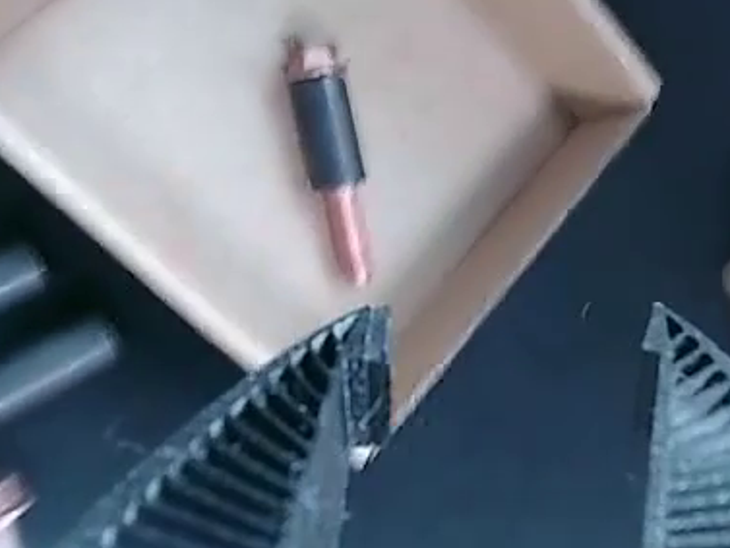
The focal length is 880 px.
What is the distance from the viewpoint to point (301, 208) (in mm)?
289

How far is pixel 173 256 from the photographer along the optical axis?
276mm

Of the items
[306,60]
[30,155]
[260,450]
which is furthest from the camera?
[306,60]

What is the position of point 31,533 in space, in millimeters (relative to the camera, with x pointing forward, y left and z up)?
(272, 96, -74)

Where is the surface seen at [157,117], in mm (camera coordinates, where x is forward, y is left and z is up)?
(272, 63, 48)

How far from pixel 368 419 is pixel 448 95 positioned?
0.199m

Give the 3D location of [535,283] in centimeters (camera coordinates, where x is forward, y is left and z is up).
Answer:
(32.9, -6.4, -0.4)

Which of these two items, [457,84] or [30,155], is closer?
[30,155]

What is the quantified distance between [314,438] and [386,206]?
0.645 feet

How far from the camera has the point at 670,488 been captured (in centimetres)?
9.1

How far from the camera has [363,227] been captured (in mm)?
293

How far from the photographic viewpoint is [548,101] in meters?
0.314

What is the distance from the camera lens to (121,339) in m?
0.279

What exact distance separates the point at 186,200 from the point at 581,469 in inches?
7.07

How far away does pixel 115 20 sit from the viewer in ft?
0.866

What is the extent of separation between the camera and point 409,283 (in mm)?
301

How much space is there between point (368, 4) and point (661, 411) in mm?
220

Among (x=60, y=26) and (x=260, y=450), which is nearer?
(x=260, y=450)

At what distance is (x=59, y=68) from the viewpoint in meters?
0.261

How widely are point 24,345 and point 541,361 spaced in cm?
17.7

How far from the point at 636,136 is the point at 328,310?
0.474ft

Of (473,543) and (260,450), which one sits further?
(473,543)

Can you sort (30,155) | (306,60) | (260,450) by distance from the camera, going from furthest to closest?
(306,60), (30,155), (260,450)
